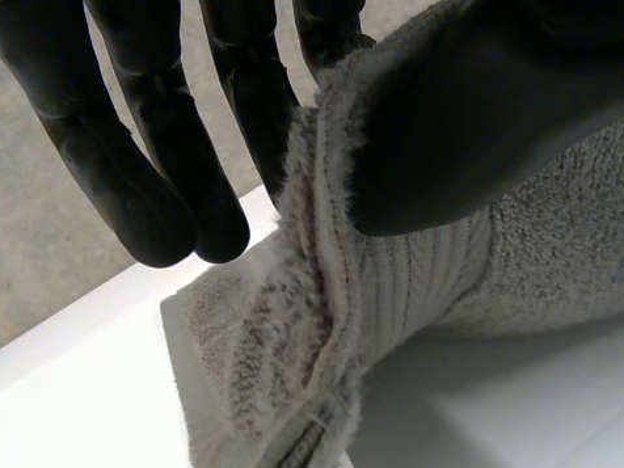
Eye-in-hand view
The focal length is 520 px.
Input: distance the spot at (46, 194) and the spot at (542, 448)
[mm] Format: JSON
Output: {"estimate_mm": 570}
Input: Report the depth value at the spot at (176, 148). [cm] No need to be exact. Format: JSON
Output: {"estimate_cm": 13}
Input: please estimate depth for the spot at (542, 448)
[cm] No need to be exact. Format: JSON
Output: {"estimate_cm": 16}
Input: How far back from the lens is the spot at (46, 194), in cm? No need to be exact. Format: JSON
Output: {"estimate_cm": 58}
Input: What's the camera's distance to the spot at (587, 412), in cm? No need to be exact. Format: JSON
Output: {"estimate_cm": 16}
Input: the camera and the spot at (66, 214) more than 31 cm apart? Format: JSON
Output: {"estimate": true}
